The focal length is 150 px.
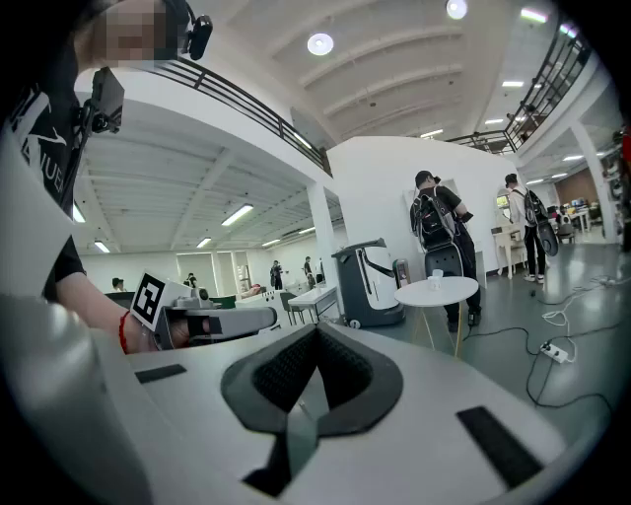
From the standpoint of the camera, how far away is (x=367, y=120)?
5052 mm

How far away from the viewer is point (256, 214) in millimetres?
4023

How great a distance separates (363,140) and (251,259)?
5479 mm

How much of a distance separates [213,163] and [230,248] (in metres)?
4.25

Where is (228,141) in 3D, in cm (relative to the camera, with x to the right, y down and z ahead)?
(-100.0, -122.8, 129.4)

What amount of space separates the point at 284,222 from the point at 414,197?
4017 millimetres

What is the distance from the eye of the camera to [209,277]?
5.03 metres

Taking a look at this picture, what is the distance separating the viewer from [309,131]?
4225 mm

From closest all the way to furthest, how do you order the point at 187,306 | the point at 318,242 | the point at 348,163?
1. the point at 187,306
2. the point at 318,242
3. the point at 348,163

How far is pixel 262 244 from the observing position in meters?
5.73

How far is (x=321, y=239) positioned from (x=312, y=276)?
11.331 ft

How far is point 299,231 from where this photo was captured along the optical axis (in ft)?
18.63

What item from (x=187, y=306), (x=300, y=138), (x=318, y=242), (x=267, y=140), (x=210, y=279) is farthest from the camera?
(x=210, y=279)

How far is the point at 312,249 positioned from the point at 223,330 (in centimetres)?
559.1

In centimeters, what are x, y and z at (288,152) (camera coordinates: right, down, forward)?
(-46.4, -156.1, 207.7)

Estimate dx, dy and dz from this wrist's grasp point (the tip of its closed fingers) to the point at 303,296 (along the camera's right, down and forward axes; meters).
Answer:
(-0.212, 0.622, 2.061)

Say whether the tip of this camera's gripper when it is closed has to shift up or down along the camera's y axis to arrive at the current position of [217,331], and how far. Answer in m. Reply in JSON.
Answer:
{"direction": "down", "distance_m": 0.036}

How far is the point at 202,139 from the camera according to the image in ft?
4.31

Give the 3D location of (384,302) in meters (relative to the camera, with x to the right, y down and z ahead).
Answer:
(0.790, 0.610, 1.644)

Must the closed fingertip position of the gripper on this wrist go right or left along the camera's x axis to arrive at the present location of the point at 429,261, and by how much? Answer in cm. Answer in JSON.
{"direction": "right", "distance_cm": 98.8}

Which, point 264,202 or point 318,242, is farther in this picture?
point 264,202

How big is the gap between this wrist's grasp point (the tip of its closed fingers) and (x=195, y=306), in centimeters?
17.1

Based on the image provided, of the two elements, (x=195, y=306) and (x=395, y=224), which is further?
(x=395, y=224)

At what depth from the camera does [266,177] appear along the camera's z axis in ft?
8.24

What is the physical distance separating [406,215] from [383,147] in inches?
65.70

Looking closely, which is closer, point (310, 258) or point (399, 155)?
point (399, 155)

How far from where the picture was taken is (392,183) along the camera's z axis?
277.0 cm
